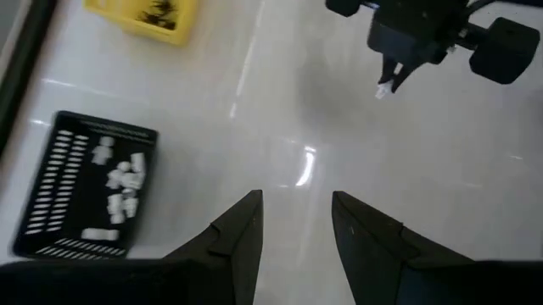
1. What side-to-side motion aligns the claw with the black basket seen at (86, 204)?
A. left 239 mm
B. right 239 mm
A
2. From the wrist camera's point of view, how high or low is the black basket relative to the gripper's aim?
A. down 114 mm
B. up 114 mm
A
